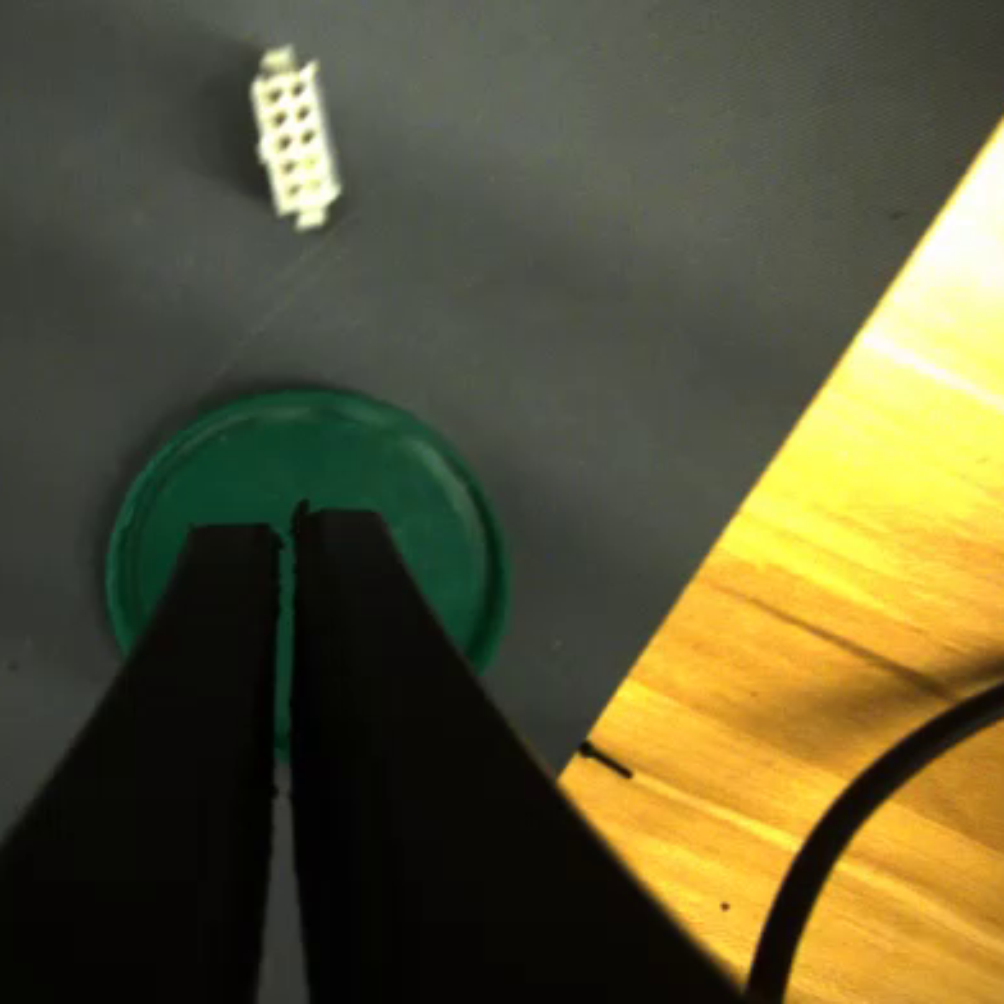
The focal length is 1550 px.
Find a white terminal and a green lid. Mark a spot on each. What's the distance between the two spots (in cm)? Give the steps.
White terminal: pixel (293, 134), depth ≈ 26.0 cm
Green lid: pixel (265, 454), depth ≈ 28.4 cm
Offset across the image ≈ 5.5 cm
Depth offset = 28.4 − 26.0 = 2.4 cm
Straight-line distance = √(offset across the image² + depth offset²) = √(5.5² + 2.4²) = 6.0 cm
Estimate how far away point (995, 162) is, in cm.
26.9
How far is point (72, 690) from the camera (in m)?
0.304
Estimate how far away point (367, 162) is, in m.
0.275
